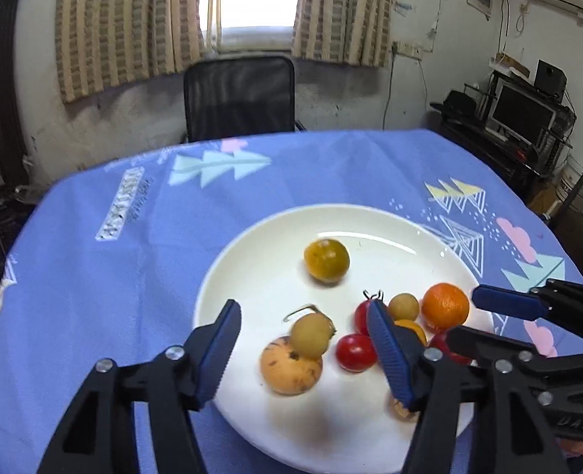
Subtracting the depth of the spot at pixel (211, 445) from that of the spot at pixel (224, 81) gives 27 inches.
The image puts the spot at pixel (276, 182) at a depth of 14 inches.
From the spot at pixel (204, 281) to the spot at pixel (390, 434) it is 7 inches.
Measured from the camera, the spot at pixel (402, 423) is 5 inches away.
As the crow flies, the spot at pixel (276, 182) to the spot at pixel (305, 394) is 11 inches.
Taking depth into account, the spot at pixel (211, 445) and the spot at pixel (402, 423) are 6 inches apart.
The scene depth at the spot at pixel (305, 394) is 6 inches.
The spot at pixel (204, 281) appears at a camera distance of 8 inches.
